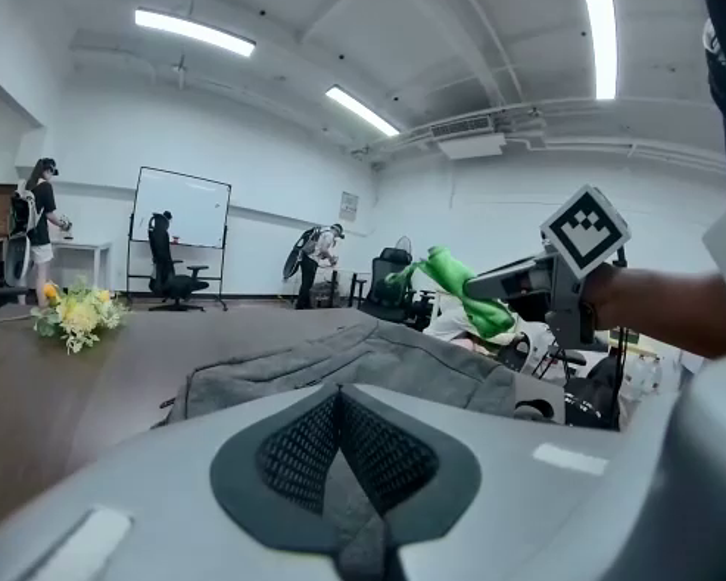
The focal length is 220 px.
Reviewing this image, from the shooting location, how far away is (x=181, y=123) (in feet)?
6.248

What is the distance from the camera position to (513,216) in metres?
2.827

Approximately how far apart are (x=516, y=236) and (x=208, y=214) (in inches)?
164.28

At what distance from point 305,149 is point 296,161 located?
291 millimetres

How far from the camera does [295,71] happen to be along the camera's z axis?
1986 mm

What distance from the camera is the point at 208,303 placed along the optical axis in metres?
2.610

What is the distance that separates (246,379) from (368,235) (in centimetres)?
459.5

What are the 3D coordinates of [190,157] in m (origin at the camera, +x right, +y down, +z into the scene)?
(-2.268, -1.787, 2.145)

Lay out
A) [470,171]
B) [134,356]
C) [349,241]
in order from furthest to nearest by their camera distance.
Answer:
1. [349,241]
2. [470,171]
3. [134,356]

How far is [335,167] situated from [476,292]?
4198mm

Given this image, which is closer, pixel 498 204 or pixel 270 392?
pixel 270 392

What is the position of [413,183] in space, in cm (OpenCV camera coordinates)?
(98.2, -200.4, 393.5)

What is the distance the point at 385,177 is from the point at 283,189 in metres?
2.227

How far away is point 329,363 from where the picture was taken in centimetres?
34.1

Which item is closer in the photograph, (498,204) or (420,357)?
(420,357)

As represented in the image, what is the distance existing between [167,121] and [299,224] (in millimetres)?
2558

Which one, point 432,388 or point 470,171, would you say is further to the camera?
point 470,171

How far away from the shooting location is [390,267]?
2.666 m

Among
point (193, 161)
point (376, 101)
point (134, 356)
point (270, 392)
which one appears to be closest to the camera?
point (270, 392)

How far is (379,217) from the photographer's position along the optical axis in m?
4.459

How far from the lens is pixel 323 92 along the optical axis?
2.416 metres

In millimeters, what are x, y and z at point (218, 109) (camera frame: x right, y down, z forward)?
(-1979, -2566, 2171)

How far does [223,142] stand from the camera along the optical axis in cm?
237.5
